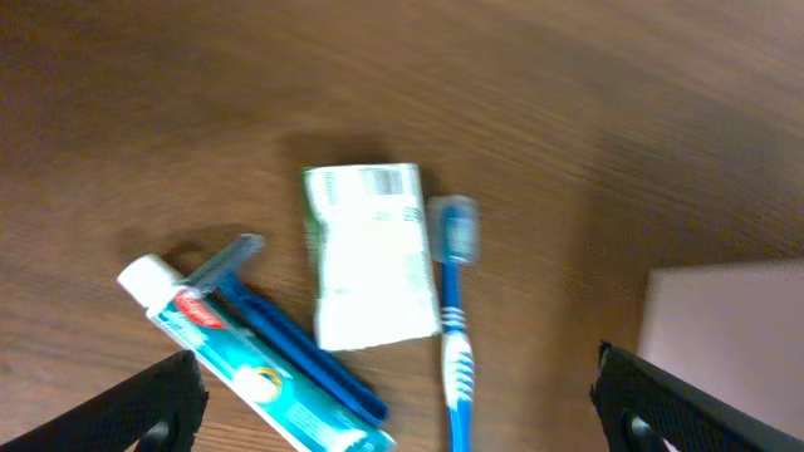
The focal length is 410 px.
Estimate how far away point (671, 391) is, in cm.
7.1
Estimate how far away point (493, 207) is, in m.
0.248
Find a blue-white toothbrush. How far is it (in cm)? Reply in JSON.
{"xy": [454, 212], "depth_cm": 21.9}
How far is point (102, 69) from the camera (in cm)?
20.7
